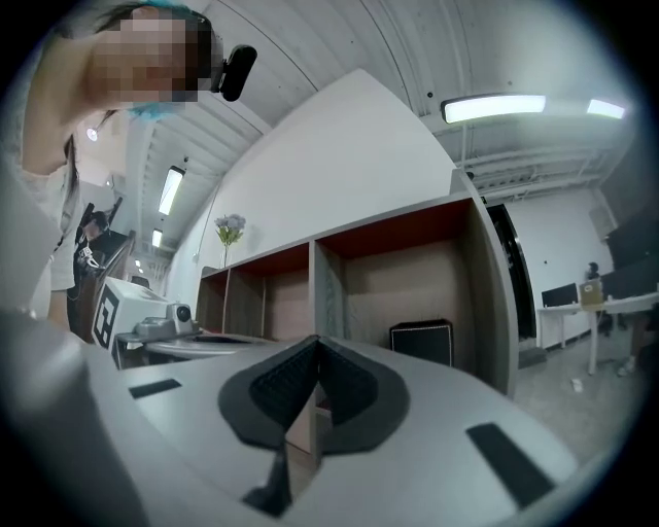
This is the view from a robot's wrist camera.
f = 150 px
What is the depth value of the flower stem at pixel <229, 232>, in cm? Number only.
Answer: 61.7
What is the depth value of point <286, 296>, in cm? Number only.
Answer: 45.3
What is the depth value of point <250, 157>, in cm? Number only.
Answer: 119.8
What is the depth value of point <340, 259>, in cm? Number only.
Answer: 34.2
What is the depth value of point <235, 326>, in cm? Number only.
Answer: 39.3
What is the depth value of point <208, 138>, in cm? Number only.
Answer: 121.2
